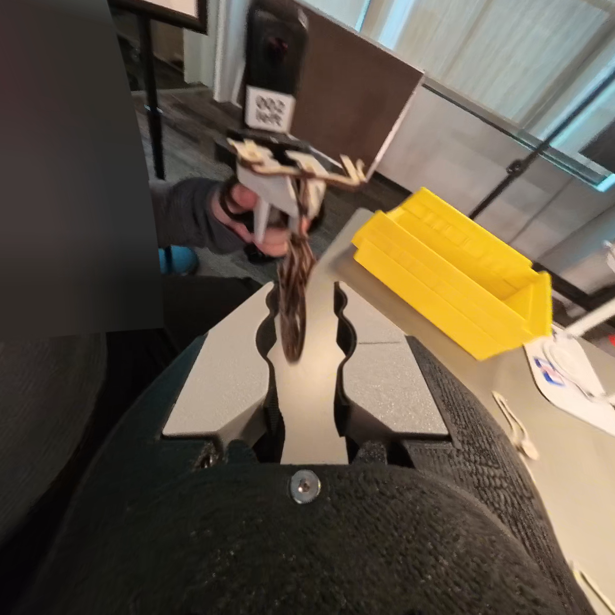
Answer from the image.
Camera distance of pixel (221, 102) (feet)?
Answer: ~8.2 ft.
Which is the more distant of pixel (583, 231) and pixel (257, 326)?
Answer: Pixel (583, 231).
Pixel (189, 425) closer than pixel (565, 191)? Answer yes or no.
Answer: Yes.
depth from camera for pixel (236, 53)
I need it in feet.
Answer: ~7.6 ft.
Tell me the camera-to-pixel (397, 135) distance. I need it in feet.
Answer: ~7.6 ft.
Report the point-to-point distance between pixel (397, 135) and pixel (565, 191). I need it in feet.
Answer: ~4.7 ft.
